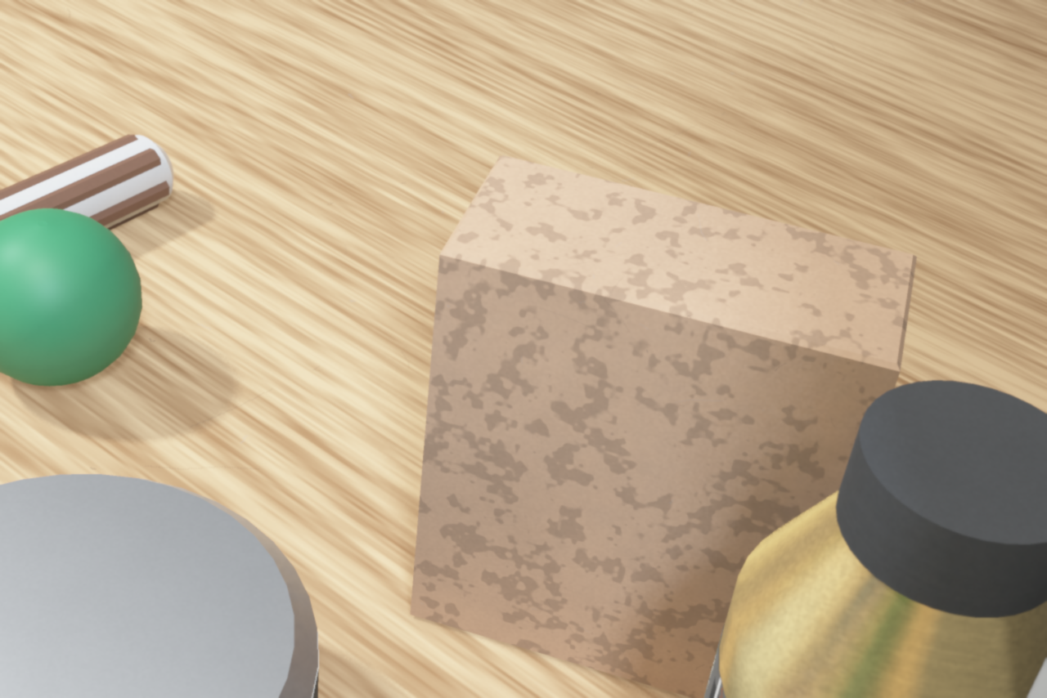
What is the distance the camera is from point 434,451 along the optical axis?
27.1cm

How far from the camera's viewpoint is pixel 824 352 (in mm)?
234

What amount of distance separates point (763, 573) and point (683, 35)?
340mm

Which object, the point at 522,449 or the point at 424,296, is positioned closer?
the point at 522,449

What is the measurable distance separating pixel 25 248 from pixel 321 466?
0.258 ft

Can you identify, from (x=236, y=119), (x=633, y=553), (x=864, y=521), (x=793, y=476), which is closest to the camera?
(x=864, y=521)

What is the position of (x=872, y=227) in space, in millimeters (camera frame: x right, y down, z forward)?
(101, -35, 432)

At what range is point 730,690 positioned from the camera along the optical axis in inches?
8.17

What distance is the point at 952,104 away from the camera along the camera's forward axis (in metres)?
0.50

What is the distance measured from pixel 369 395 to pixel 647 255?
120mm

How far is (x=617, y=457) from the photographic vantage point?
0.850ft

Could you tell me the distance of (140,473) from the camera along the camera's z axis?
0.32m

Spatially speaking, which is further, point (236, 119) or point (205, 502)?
point (236, 119)

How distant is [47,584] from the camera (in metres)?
0.25

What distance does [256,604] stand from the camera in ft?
0.83

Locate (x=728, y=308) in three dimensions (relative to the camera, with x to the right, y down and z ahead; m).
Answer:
(0.033, -0.006, 0.240)

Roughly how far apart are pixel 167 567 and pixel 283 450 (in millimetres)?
78
